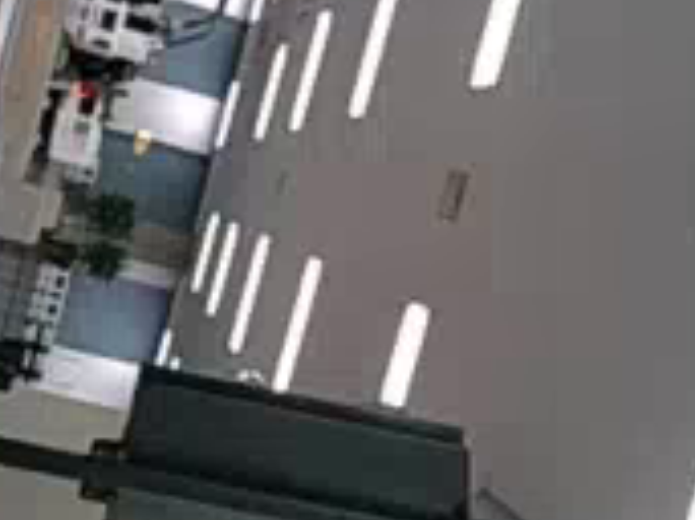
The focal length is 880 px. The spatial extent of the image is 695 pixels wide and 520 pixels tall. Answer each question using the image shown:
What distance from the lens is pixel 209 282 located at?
308.07 inches

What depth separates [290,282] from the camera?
6.831 m

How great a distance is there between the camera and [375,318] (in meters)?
5.001

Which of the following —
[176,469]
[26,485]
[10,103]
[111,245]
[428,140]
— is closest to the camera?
[176,469]

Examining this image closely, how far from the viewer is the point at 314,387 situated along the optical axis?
575.4 cm

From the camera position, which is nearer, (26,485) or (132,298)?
(26,485)

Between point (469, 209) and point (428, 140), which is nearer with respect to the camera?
point (469, 209)

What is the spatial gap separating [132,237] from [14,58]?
2360 mm

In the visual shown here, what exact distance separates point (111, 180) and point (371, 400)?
156.99 inches

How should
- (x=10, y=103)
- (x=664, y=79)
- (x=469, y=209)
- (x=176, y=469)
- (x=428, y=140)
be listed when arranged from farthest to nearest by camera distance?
(x=10, y=103) → (x=428, y=140) → (x=469, y=209) → (x=664, y=79) → (x=176, y=469)

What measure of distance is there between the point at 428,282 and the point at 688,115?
1.817 metres

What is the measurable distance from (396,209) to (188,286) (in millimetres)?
3366

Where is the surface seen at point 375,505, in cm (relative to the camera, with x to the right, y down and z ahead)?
(4.9, 48.1, 173.6)

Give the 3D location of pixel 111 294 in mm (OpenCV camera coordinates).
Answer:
(-2140, 313, 7762)

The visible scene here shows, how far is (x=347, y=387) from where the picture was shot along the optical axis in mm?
5144

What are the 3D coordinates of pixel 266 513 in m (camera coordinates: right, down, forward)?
(-0.155, 0.472, 1.628)

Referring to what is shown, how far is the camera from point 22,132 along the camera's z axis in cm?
580.7

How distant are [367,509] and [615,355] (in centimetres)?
140.5

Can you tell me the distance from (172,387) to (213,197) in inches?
250.87

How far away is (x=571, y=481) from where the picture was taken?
2.929 m

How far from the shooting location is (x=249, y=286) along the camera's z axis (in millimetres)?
7249

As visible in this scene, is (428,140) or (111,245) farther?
(111,245)

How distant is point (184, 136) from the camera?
7.855 metres
